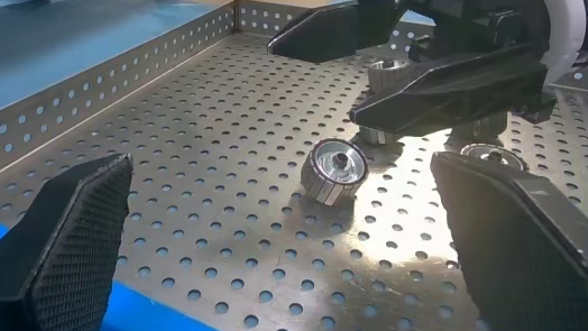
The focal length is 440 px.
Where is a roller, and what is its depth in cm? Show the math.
Position in the image: (334, 172)
Opposite edges: (317, 199), (351, 143)
Size in pixels = √((351 − 317)² + (199 − 143)²) = 66 px
Actual size ≈ 4.0 cm
Distance = focal length × actual size ÷ size in pixels = 440 × 4.0 ÷ 66 = 26.7 cm
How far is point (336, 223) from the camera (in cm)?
24.3
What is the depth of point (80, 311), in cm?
7.3
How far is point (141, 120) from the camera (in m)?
0.35
